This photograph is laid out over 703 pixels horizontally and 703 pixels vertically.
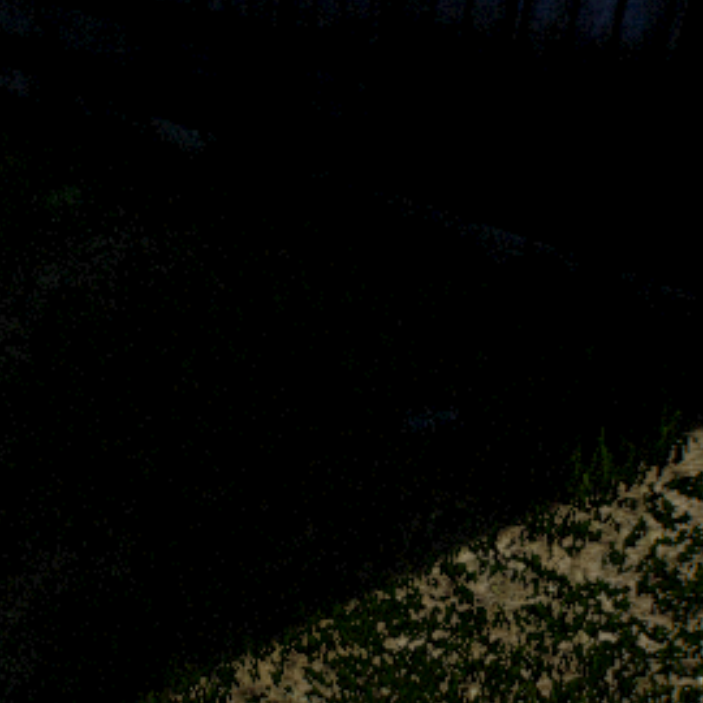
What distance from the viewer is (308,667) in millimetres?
5864

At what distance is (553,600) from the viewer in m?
6.29

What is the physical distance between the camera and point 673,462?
7.17m

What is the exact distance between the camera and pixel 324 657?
234 inches

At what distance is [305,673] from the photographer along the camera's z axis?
5779 mm

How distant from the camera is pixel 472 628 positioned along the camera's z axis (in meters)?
6.00
